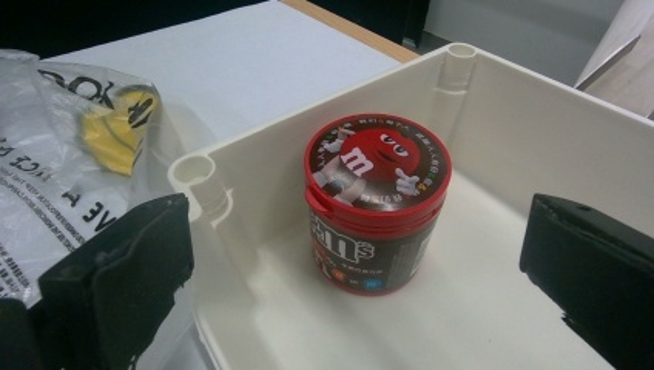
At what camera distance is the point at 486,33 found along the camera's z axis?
1.424 m

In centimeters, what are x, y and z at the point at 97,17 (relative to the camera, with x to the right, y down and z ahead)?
(-34.4, -25.2, 50.1)

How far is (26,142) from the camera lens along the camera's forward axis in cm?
26.5

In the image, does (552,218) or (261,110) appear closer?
(552,218)

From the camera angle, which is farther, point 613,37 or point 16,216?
point 613,37

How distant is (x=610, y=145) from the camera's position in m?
0.166

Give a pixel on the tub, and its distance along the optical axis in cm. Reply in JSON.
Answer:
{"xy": [378, 202], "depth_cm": 13.0}

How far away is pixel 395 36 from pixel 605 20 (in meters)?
0.702

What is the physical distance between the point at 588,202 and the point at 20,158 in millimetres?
375

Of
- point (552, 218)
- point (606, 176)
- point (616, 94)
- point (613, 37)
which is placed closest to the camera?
point (552, 218)

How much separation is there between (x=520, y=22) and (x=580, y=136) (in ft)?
4.702

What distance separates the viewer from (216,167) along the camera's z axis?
5.45 inches

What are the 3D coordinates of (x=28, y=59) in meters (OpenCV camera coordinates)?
(-0.229, -0.096, 0.257)

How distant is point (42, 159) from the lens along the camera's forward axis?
0.248 meters

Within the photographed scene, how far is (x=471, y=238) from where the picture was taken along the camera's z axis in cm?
20.5

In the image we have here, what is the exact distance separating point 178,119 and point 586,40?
1.454 metres

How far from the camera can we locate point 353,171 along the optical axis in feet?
0.456

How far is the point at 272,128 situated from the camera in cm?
15.6
